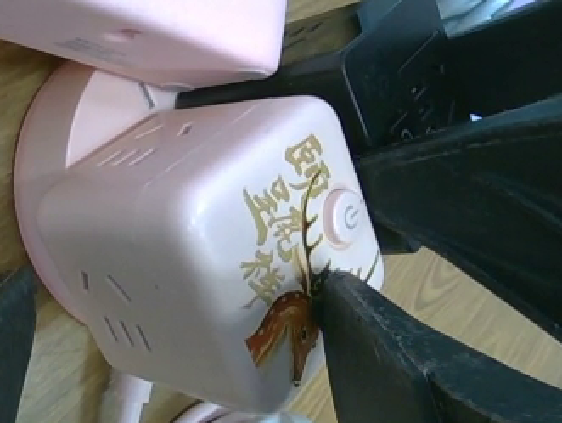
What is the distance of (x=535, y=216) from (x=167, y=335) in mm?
83

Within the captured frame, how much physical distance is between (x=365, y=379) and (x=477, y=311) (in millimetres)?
325

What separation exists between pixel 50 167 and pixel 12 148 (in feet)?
0.073

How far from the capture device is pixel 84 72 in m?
0.175

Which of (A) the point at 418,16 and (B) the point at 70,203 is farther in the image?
(A) the point at 418,16

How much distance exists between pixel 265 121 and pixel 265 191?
0.054ft

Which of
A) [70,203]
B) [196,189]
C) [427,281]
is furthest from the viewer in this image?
[427,281]

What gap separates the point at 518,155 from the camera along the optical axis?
0.465 feet

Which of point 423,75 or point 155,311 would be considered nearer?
point 155,311

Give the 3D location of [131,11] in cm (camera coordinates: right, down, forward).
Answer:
(-3.0, -4.1, 13.2)

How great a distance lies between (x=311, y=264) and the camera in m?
0.147

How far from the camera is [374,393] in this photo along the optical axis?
0.346 feet

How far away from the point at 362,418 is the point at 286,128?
0.062 metres

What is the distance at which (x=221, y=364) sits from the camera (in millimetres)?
137

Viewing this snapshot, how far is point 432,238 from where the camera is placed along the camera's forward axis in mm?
164

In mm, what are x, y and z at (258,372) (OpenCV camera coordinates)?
(-5, 33, 138)

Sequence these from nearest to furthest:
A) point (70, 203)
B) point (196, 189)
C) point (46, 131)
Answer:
1. point (196, 189)
2. point (70, 203)
3. point (46, 131)

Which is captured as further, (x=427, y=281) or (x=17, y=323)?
(x=427, y=281)

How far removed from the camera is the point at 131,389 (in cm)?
20.0

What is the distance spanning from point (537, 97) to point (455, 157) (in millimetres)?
69

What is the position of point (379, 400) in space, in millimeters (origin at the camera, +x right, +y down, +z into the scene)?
(15, 28, 102)

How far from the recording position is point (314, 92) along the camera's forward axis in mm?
166

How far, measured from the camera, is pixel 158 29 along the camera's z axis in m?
0.139
